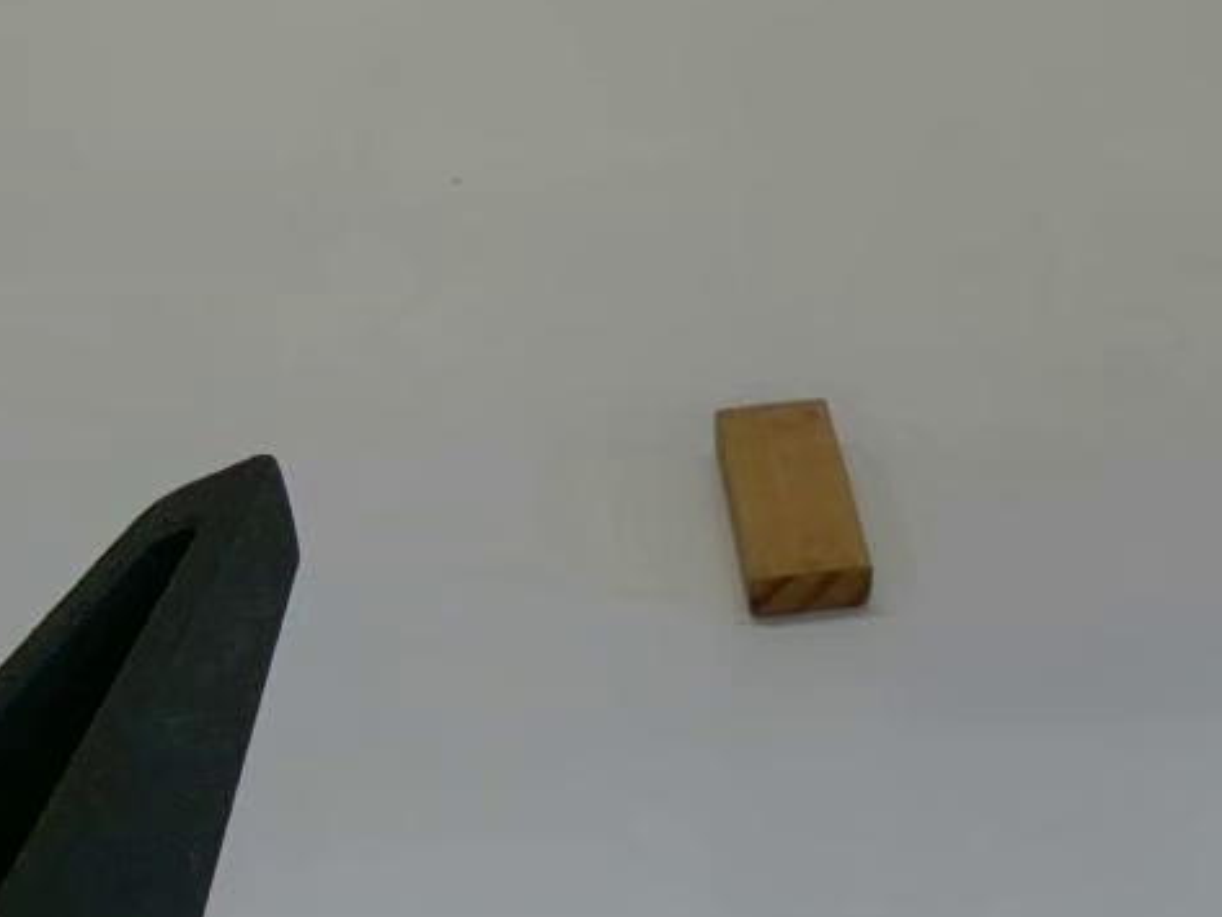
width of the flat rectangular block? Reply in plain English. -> Best guess: 0.031 m.
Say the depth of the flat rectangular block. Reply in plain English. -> That's 0.399 m.
